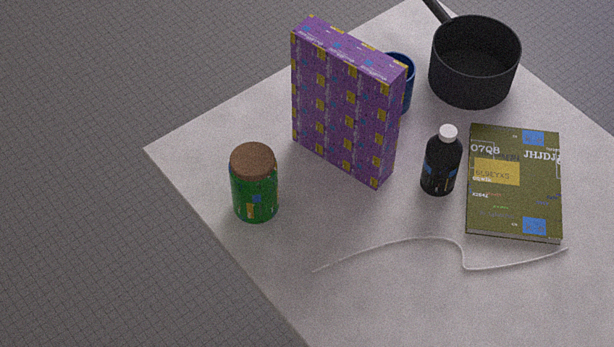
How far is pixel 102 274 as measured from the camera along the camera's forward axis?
2183mm

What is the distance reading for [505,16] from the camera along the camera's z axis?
2.767m

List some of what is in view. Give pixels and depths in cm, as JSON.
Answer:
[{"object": "bottle", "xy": [441, 162], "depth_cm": 140.9}, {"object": "book", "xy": [514, 183], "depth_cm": 148.6}]

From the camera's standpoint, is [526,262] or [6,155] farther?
[6,155]

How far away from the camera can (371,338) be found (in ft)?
4.353

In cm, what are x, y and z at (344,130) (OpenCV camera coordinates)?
(6.4, -7.4, 143.1)

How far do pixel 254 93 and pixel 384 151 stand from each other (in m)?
0.342

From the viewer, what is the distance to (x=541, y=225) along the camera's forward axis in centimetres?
143.4

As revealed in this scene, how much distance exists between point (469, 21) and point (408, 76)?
0.178 meters

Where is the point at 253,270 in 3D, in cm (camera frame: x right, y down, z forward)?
(-9.0, 16.3, 140.1)

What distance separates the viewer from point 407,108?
160.1 centimetres

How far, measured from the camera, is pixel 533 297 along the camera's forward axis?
4.498 feet

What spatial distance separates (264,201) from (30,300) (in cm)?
101.5

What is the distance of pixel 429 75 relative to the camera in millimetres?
1639

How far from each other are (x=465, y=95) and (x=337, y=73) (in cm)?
35.1

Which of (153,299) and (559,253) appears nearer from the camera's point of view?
(559,253)

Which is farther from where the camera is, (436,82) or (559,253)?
(436,82)

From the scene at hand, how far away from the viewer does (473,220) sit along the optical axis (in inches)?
56.64
